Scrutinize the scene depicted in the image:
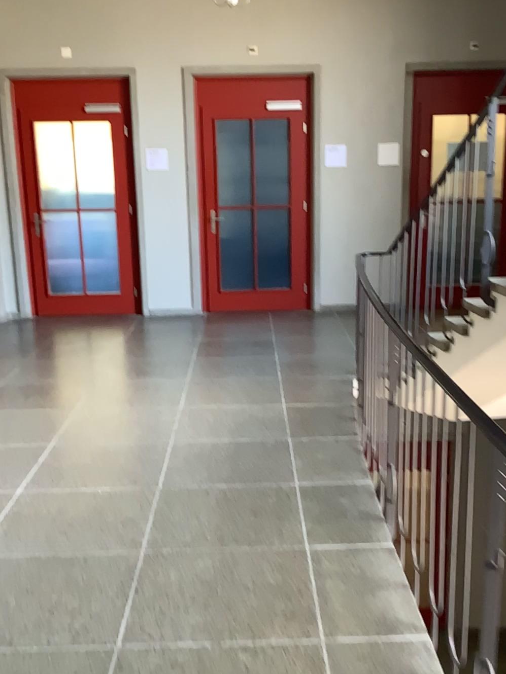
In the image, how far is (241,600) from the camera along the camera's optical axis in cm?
297

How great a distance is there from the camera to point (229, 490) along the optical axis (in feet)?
13.1

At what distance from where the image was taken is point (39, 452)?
14.8 ft

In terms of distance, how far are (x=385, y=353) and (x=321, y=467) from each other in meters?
1.12

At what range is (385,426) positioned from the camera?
3.49 meters

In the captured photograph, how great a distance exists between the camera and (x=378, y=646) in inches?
105

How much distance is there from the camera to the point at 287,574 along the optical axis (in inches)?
125

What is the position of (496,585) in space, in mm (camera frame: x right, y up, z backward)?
(590, -604, -1945)

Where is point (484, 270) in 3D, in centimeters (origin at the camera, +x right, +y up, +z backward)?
(126, 36, -441)

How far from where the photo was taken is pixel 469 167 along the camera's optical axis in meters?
4.46

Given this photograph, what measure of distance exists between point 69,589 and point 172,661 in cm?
63

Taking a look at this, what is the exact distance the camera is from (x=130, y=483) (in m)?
4.08

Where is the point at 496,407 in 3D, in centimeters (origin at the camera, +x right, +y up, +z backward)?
(147, -42, -486)

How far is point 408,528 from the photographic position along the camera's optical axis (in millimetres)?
3179
